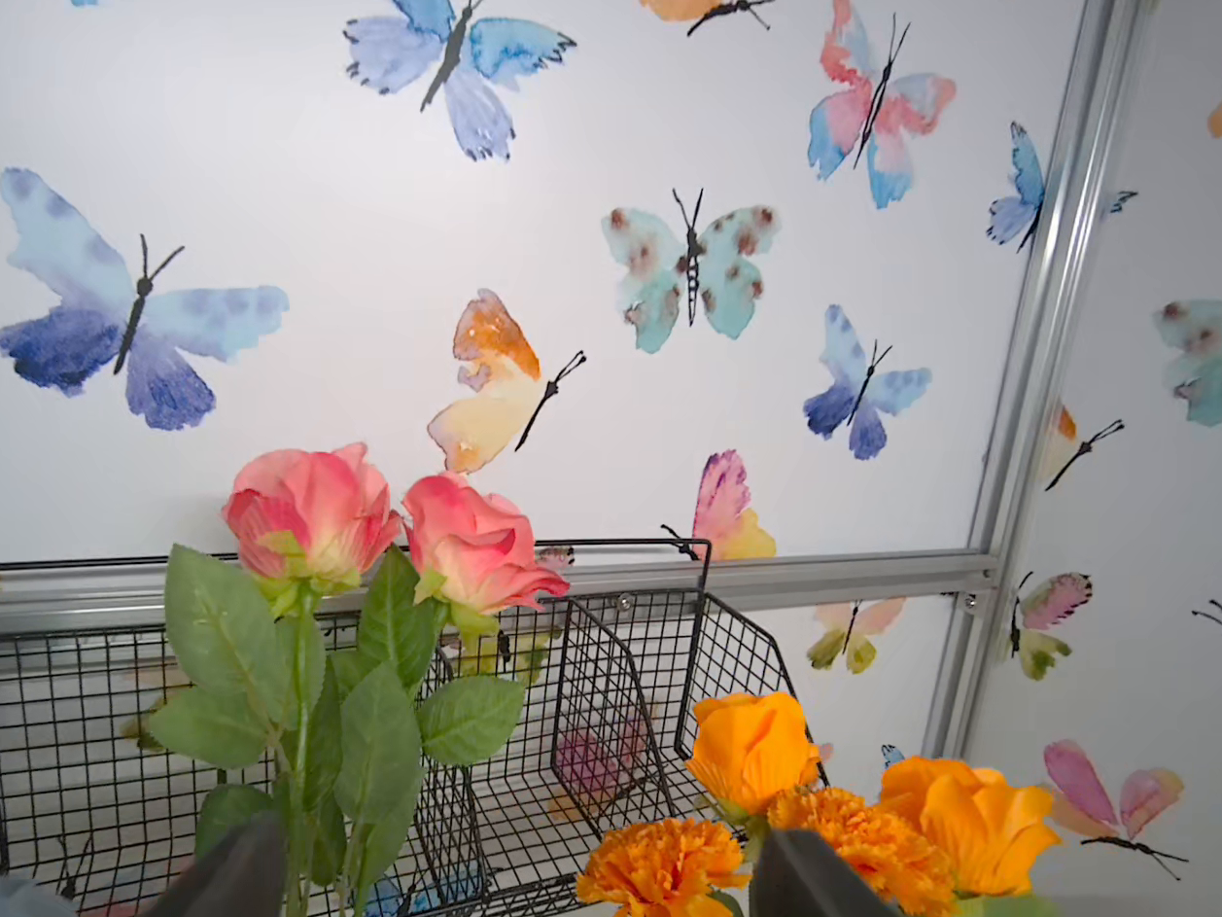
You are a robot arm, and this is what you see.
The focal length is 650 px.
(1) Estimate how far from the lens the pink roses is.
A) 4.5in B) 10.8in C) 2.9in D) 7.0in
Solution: B
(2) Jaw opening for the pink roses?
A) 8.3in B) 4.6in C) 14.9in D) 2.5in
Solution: D
